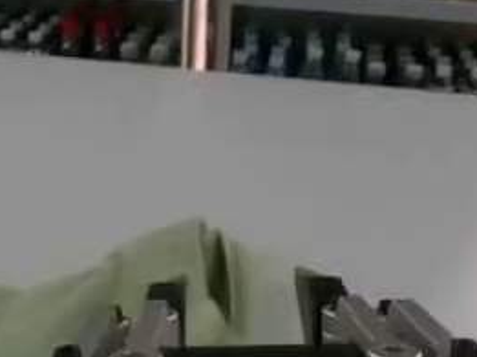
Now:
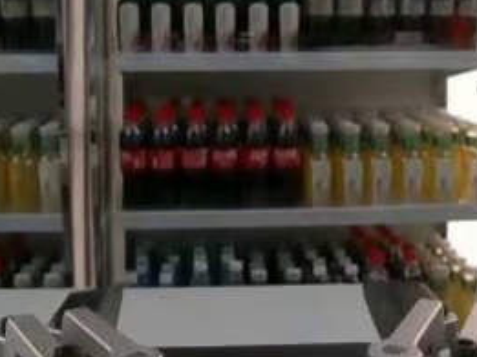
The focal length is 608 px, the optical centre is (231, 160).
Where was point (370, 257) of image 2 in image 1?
out of view
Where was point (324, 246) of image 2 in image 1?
[449, 44]
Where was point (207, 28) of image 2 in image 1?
out of view
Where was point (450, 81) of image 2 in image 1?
out of view
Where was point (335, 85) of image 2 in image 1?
out of view
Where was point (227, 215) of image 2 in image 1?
out of view
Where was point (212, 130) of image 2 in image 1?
out of view
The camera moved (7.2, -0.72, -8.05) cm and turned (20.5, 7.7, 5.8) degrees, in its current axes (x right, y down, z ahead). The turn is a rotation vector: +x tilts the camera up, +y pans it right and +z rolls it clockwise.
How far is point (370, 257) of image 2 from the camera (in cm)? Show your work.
Match in image 1: out of view, so can't triangulate
Depth ≈ 143.8 cm
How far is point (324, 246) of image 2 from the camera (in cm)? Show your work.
Match in image 1: (449, 44)
Lens distortion: small
Corrected for the turn = (449, 44) rotated by (-20.5, -7.7, -5.8) degrees = (357, 248)
Shift in x = 357 - 324 = 33 px
Pixels from centre = 357 - 231 = 126 px
Depth = (focal length × move right - pixels from centre × move ahead) / shift = (608 × 7.2 - 126 × (-8.05)) / 33 = (4377.6 - (-1014.3)) / 33 = 5391.9 / 33 = 163.4 cm
